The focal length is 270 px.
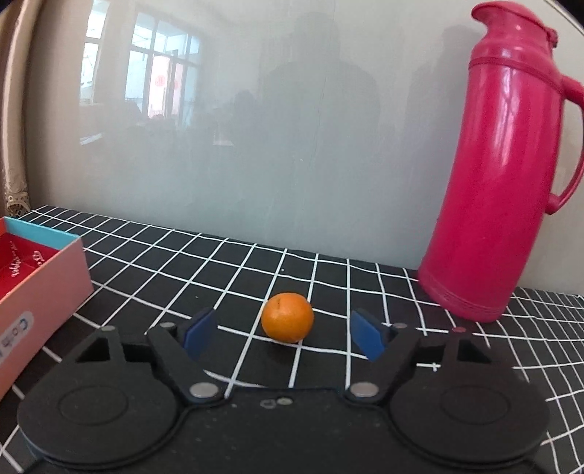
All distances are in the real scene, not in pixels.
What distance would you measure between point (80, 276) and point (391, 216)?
35.9cm

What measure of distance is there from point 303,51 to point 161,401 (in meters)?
0.357

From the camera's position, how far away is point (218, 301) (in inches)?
9.30

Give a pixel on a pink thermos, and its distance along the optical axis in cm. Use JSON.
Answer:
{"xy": [500, 175], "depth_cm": 19.7}

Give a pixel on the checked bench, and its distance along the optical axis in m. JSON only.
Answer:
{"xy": [219, 270], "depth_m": 0.281}

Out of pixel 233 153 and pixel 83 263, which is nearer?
pixel 83 263

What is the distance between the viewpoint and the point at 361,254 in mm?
364

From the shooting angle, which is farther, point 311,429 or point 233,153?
point 233,153

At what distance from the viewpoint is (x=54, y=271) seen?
15.4cm

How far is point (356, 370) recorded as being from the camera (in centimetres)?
18.3

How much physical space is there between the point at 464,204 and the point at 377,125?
0.142 metres

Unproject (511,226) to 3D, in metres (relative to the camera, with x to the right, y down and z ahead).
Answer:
(0.227, -0.022, 0.204)

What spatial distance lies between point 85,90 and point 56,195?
0.761 feet

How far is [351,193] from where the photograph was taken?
0.336m

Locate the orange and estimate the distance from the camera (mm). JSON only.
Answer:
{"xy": [287, 316], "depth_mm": 184}

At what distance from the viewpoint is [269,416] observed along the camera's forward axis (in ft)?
0.161

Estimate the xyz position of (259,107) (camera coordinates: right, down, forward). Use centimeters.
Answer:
(-3.3, -17.7, 30.9)

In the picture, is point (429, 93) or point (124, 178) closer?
point (429, 93)

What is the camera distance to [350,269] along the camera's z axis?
12.33 inches

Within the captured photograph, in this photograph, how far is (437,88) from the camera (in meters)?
0.260
